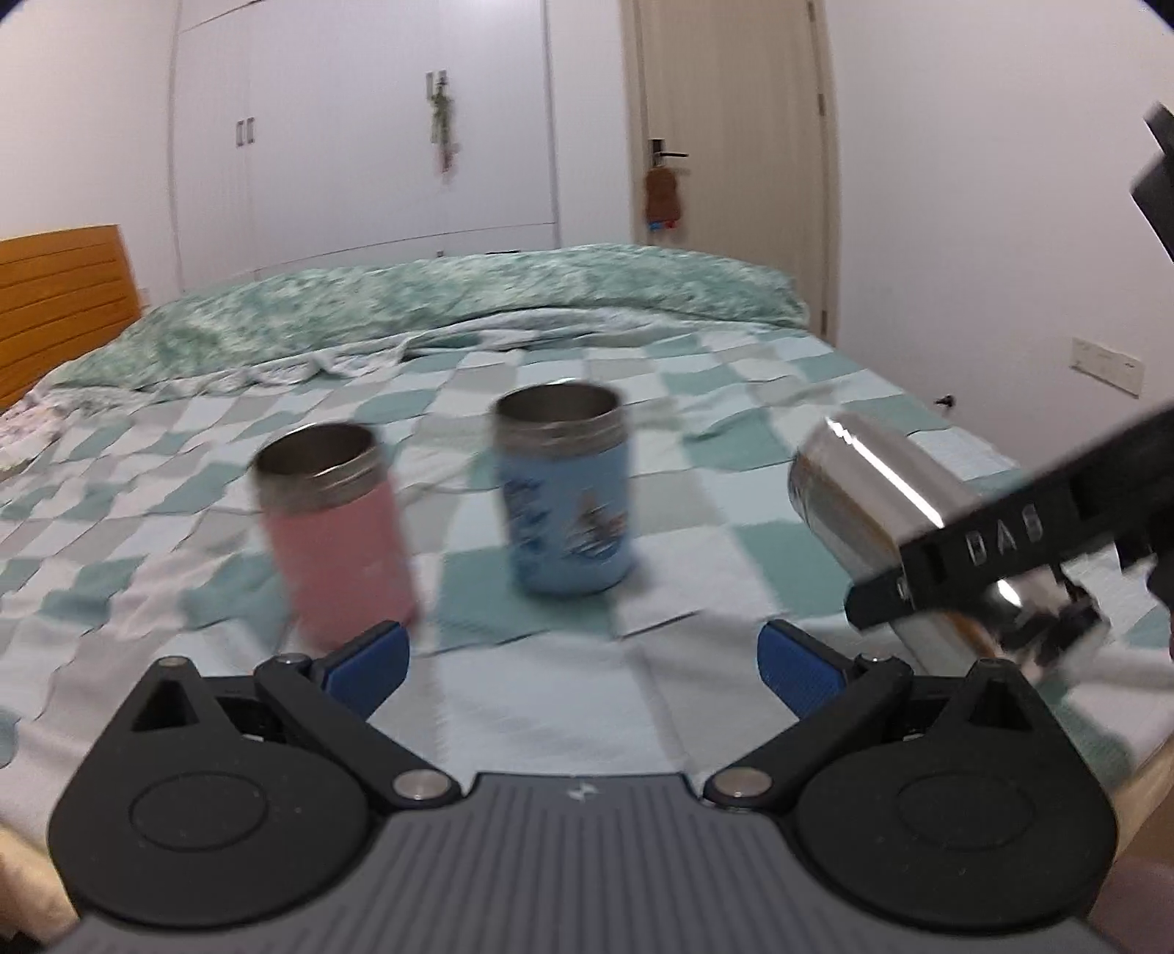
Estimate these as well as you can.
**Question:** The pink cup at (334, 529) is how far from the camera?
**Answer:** 25.3 centimeters

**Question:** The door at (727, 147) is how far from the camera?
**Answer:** 188.9 centimeters

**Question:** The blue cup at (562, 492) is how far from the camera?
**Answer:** 28.9 centimeters

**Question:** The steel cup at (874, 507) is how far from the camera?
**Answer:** 19.3 centimeters

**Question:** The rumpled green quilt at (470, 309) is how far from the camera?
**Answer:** 96.0 centimeters

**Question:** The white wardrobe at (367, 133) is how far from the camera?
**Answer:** 173.2 centimeters

